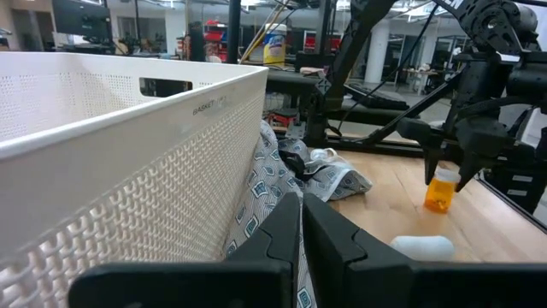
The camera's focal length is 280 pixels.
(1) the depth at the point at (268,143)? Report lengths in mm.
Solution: Close to 366 mm.
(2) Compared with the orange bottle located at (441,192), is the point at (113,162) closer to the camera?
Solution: Yes
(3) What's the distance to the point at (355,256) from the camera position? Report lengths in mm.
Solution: Depth: 60 mm.
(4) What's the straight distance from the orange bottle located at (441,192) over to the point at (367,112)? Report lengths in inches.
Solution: Somewhere around 20 in.
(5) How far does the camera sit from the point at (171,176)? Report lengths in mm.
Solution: Approximately 120 mm.
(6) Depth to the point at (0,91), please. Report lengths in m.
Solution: It's roughly 0.33 m from the lens.
